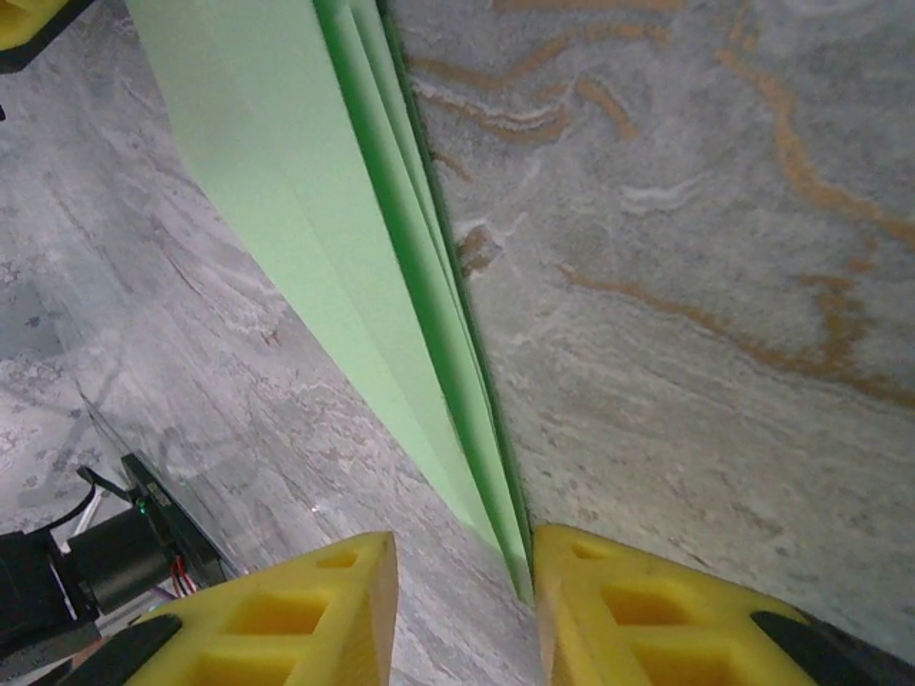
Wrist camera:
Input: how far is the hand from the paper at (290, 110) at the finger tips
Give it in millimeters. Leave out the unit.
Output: 84
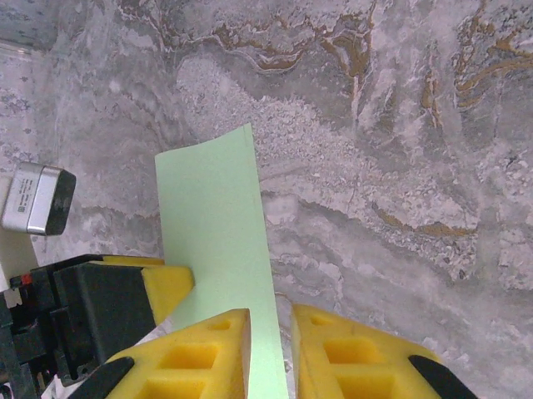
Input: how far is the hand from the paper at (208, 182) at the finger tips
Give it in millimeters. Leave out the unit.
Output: 146
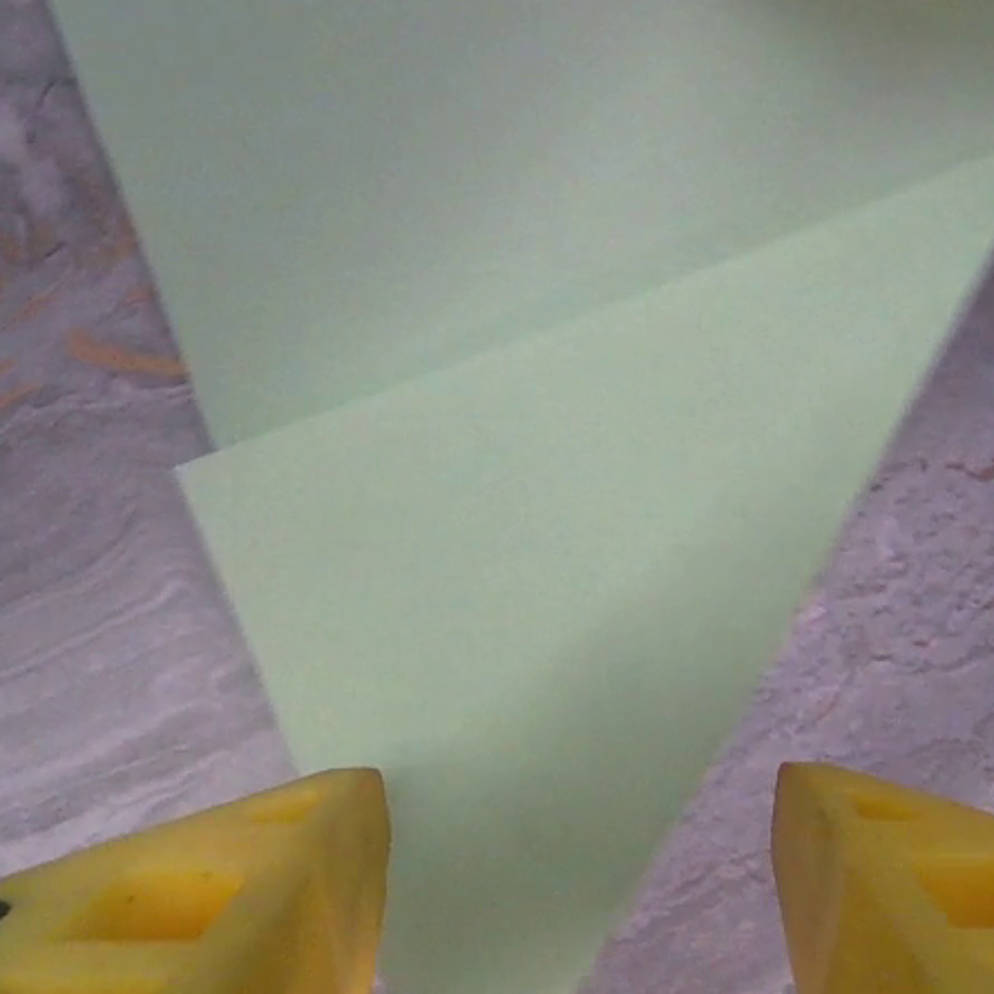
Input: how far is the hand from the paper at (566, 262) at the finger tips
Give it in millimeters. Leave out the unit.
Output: 61
